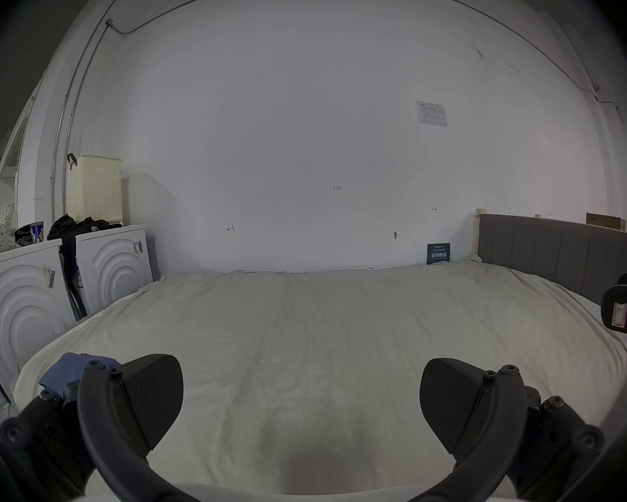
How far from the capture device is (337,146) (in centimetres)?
112.4

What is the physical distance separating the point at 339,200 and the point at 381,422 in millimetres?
1077

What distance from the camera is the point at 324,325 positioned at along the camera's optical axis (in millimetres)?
577

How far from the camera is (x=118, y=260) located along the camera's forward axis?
0.85 metres

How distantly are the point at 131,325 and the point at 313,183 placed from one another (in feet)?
3.58

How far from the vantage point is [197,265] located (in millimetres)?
1259

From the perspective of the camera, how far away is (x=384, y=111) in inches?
42.34

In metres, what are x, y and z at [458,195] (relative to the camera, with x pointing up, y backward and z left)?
(0.358, -1.155, -0.944)

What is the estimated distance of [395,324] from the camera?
0.56 meters

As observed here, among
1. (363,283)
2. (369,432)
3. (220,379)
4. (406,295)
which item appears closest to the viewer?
(369,432)

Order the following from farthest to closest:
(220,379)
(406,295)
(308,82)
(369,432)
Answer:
1. (308,82)
2. (406,295)
3. (220,379)
4. (369,432)

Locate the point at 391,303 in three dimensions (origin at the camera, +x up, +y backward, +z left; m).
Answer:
(-0.181, -0.694, -0.271)

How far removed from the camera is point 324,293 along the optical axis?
2.696 ft

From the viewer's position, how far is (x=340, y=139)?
3.664ft

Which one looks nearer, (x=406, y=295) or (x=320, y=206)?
(x=406, y=295)

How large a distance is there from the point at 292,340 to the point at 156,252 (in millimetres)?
1324

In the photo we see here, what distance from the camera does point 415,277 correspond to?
0.94 m

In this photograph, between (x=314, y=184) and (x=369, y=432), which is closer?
(x=369, y=432)

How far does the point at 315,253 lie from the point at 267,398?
3.114ft

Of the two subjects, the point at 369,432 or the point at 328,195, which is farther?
the point at 328,195

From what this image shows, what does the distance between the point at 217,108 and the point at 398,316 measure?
4.878 feet

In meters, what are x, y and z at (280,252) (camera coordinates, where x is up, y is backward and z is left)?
(-0.008, -1.233, 0.193)

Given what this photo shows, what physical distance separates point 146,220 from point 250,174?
868mm
